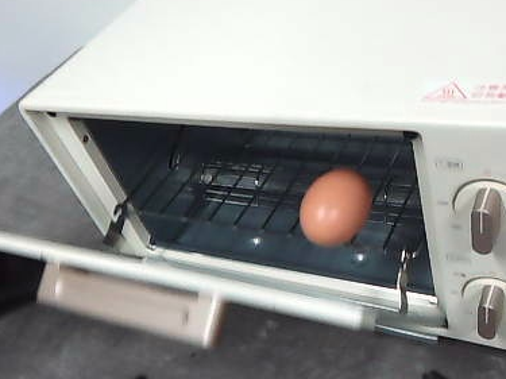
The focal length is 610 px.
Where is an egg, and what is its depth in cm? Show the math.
Position in the image: (336, 201)
Opposite edges: (306, 236), (364, 178)
Span in pixels = sqrt((364 - 306)**2 + (236 - 178)**2) = 82 px
True span ~ 5.4 cm
Distance = focal length * true span / span in pixels = 610 * 5.4 / 82 = 40.2 cm
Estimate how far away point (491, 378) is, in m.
0.41
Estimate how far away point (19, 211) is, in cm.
71.5
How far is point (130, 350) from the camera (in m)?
0.52
